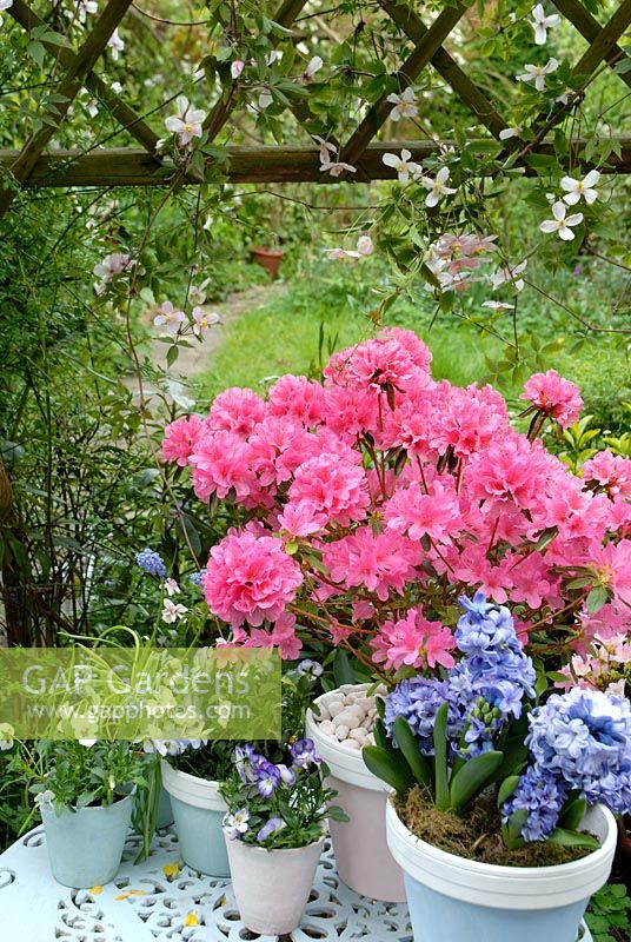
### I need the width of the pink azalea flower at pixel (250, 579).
0.08 m

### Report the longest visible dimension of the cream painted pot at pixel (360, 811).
0.18 m

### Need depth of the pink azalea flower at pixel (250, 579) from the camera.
1.28 m

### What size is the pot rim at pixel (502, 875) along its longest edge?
0.15 m

